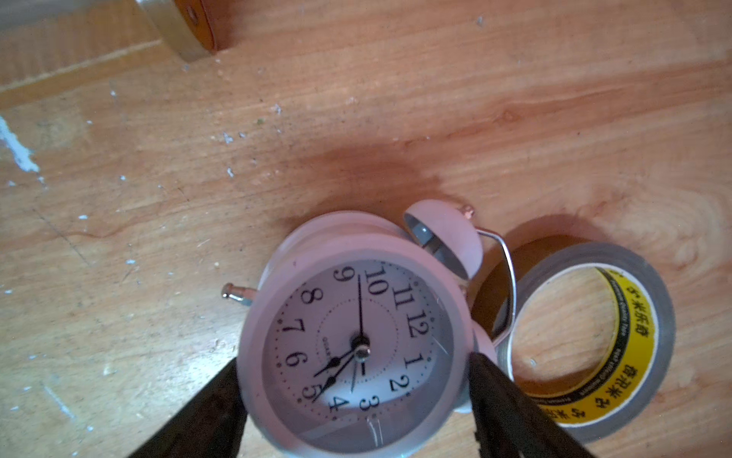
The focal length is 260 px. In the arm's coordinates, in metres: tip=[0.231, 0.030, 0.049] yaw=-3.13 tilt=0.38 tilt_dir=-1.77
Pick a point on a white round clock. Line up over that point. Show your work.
White round clock: pixel (362, 334)
Spot straight below the gripper: (359, 369)
Error right in the image ≈ 0.000 m
Error up in the image ≈ 0.015 m
Image right, in the arm's axes = (cos(yaw), sin(yaw)) = (cos(-3.13), sin(-3.13)) = (-1.000, -0.012)
Image up, in the arm's axes = (-sin(yaw), cos(yaw)) = (0.012, -1.000)
Move = error right * image right + error up * image up = 0.000 * (-1.000, -0.012) + 0.015 * (0.012, -1.000) = (0.000, -0.015) m
Goal = tip + move = (0.231, 0.030) + (0.000, -0.015) = (0.231, 0.015) m
Length of the move = sqrt(0.000^2 + (-0.015)^2) = 0.015 m
Lined up already (within 0.02 m)? 0.015 < 0.02, so yes
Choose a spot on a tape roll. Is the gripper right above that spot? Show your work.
Tape roll: pixel (598, 406)
Spot straight below the gripper: (359, 369)
Error right in the image ≈ 0.136 m
Error up in the image ≈ -0.047 m
Image right, in the arm's axes = (cos(yaw), sin(yaw)) = (cos(-3.13), sin(-3.13)) = (-1.000, -0.012)
Image up, in the arm's axes = (-sin(yaw), cos(yaw)) = (0.012, -1.000)
Move = error right * image right + error up * image up = 0.136 * (-1.000, -0.012) + (-0.047) * (0.012, -1.000) = (-0.137, 0.045) m
Goal = tip + move = (0.231, 0.030) + (-0.137, 0.045) = (0.094, 0.075) m
Length of the move = sqrt((-0.137)^2 + 0.045^2) = 0.144 m
Lined up (within 0.02 m)? 0.144 >= 0.02, so no
